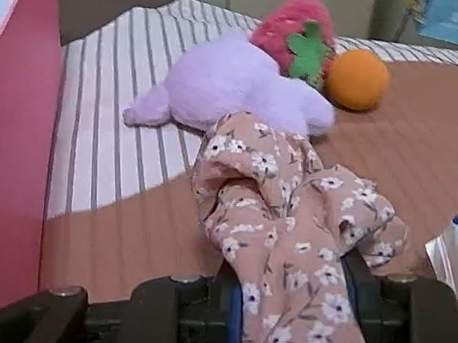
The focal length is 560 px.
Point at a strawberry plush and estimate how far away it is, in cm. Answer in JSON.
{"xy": [294, 37], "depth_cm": 36.4}
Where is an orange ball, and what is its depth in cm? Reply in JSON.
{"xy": [359, 82], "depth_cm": 36.0}
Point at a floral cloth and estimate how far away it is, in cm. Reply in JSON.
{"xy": [283, 231], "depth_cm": 12.6}
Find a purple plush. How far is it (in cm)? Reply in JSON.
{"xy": [231, 97], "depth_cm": 30.8}
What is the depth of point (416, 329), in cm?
8.3
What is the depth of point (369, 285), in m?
0.111
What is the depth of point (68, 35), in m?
0.431
